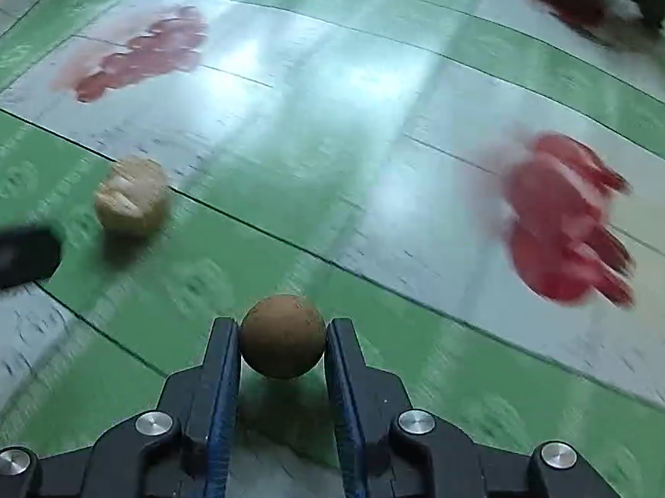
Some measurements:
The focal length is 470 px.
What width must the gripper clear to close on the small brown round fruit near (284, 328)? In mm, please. about 22mm
